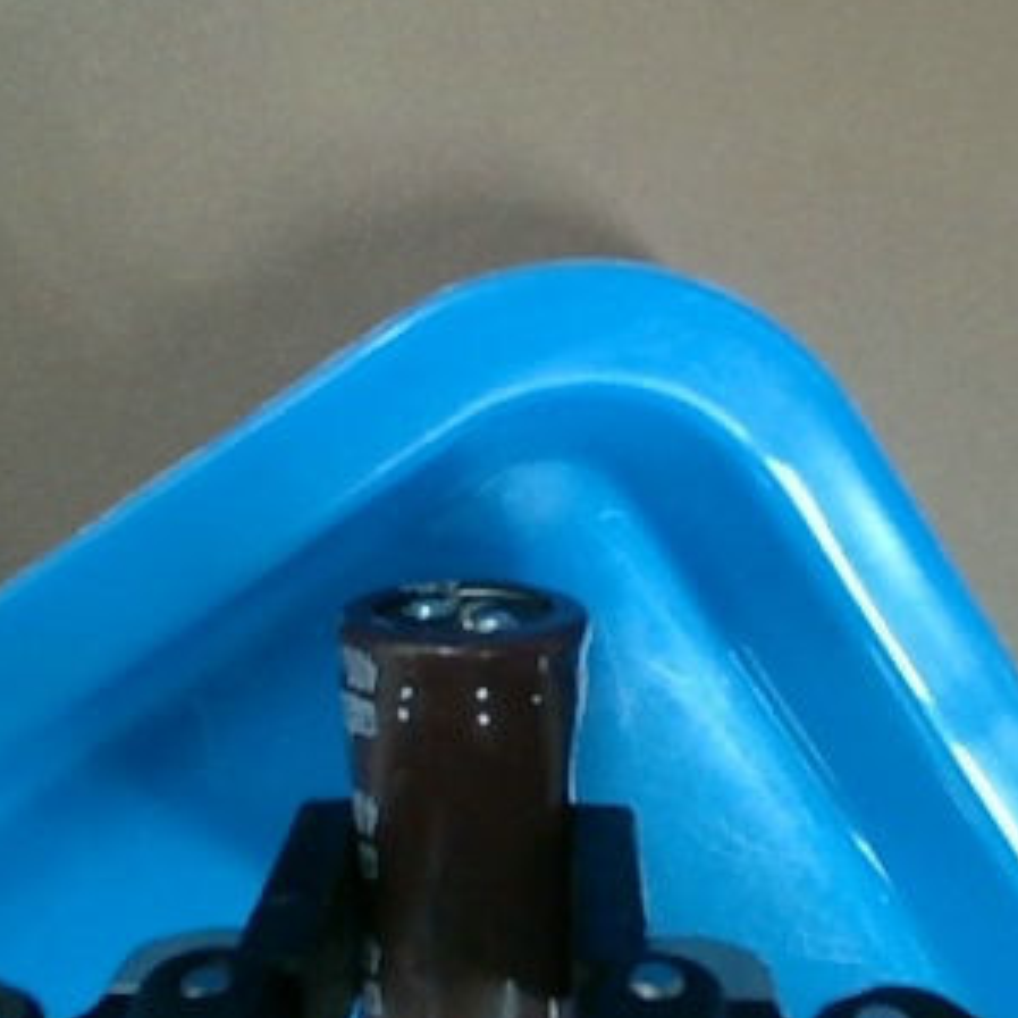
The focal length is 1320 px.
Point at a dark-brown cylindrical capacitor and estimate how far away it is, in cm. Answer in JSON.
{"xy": [461, 669], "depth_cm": 13.5}
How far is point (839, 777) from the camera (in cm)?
17.4
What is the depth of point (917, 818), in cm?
16.4
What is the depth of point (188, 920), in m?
0.166
